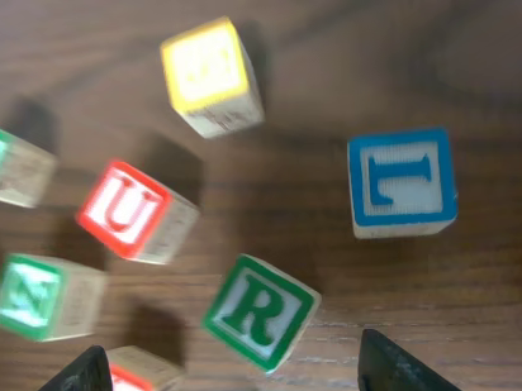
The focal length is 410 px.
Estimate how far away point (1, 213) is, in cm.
21.7
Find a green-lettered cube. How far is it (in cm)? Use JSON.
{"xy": [266, 304], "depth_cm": 13.7}
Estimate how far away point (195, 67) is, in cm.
16.0
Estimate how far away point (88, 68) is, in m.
0.21
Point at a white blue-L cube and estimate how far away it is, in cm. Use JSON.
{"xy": [401, 165], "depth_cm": 13.1}
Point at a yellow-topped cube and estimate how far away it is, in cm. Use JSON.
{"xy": [216, 100], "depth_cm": 15.6}
